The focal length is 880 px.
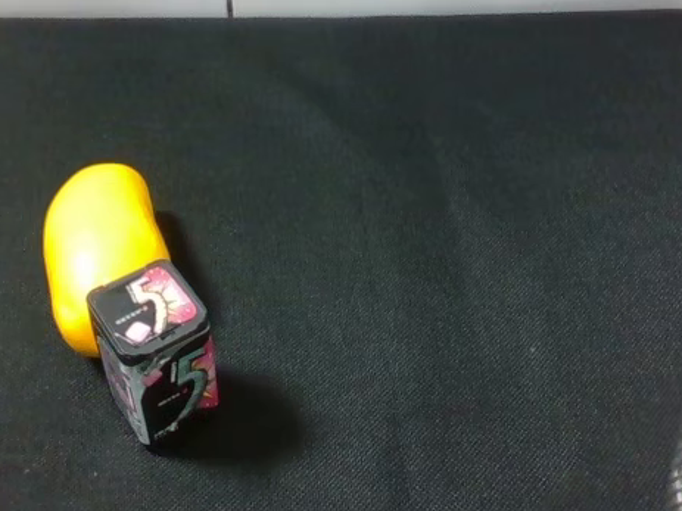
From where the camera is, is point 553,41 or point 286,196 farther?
point 553,41

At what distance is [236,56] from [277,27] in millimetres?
46

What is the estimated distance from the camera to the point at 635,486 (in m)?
0.417

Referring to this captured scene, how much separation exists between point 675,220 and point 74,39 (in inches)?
16.73

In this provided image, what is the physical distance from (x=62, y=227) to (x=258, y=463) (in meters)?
0.156

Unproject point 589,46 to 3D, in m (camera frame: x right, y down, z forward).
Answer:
(0.179, -0.151, 0.650)

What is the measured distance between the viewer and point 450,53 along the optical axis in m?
0.639

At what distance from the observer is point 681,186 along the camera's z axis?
553 mm

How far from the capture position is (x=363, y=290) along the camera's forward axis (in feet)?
1.601

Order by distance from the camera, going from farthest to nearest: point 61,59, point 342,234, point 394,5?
point 394,5 → point 61,59 → point 342,234

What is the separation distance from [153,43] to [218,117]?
98mm

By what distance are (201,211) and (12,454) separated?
7.02 inches

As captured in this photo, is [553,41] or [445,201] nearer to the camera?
[445,201]

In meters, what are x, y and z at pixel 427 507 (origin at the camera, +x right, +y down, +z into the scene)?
(0.039, 0.113, 0.405)

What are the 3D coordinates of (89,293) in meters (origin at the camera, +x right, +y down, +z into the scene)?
(-0.109, 0.017, 0.379)

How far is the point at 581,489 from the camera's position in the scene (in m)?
0.414

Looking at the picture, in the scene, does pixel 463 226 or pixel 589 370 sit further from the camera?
pixel 463 226

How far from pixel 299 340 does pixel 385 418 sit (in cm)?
6.2

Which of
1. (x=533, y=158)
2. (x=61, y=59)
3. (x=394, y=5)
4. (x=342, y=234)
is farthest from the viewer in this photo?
(x=394, y=5)

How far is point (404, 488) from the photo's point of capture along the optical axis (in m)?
0.411

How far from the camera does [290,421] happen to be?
431mm

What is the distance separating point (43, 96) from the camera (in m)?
0.592

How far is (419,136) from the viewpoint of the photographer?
1.897 ft
